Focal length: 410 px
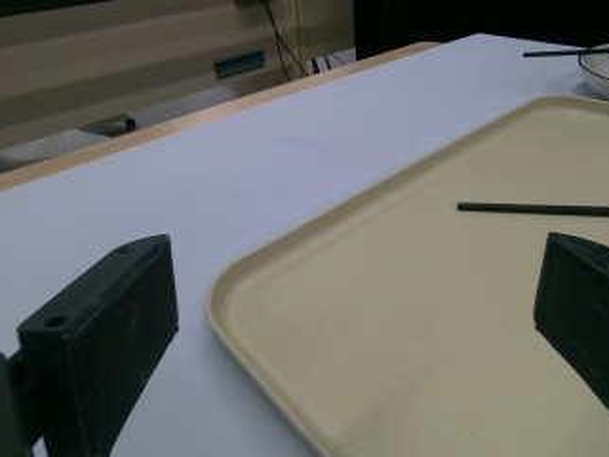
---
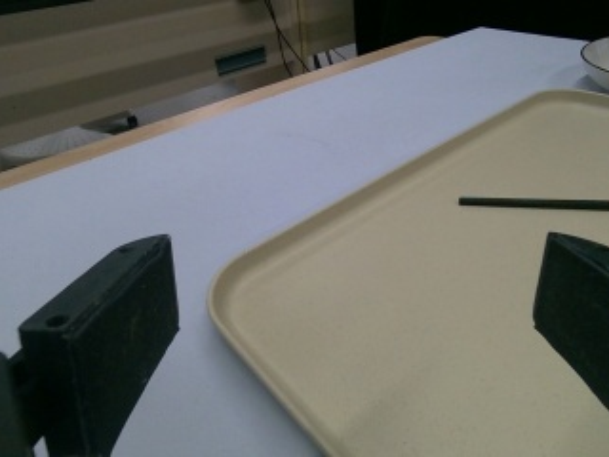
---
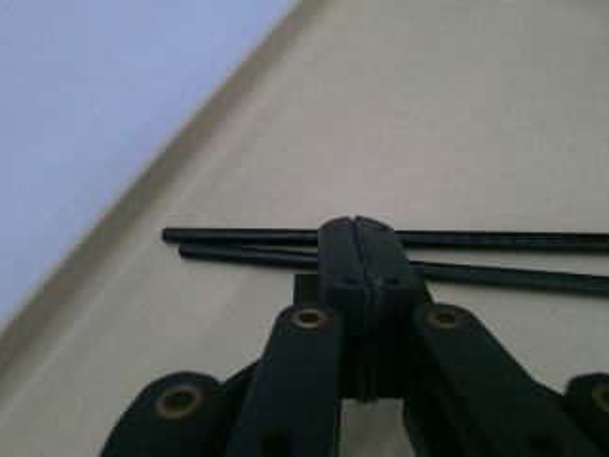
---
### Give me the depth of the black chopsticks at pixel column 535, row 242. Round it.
roughly 11 centimeters

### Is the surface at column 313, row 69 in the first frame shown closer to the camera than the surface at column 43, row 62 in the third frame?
nope

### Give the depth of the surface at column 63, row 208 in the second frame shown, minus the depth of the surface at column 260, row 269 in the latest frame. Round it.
19 centimeters

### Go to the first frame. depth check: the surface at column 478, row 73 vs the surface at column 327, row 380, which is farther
the surface at column 478, row 73

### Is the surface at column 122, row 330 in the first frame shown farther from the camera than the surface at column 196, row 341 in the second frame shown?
nope

